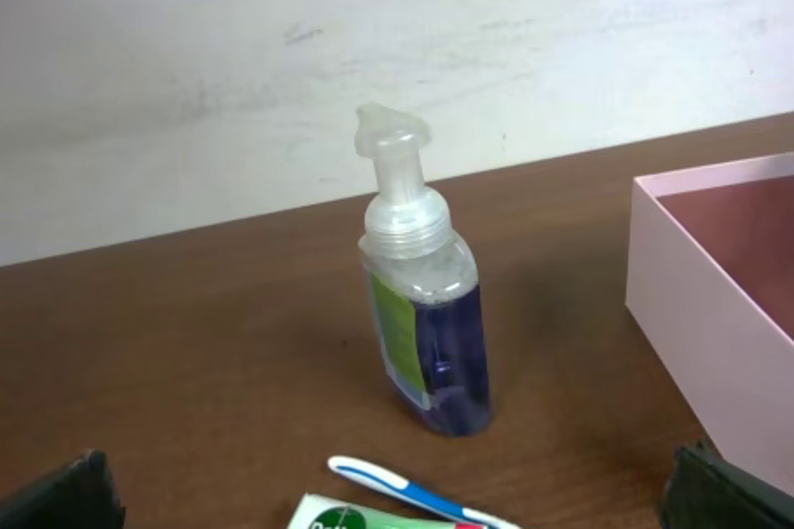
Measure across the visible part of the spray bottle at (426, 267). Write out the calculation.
Actual span ~ 5.1 cm
Opposite edges: (368, 279), (472, 258)
Span in the image = sqrt((472 - 368)**2 + (279 - 258)**2) = 106 px
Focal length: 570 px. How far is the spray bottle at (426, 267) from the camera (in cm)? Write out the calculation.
Distance = focal length * actual span / span in the image = 570 * 5.1 / 106 = 27.4 cm
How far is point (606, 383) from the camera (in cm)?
33.2
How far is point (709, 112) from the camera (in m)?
0.611
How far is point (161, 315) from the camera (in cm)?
49.0
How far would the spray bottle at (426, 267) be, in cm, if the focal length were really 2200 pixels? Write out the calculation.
Distance = focal length * actual span / span in the image = 2200 * 5.1 / 106 = 105.8 cm
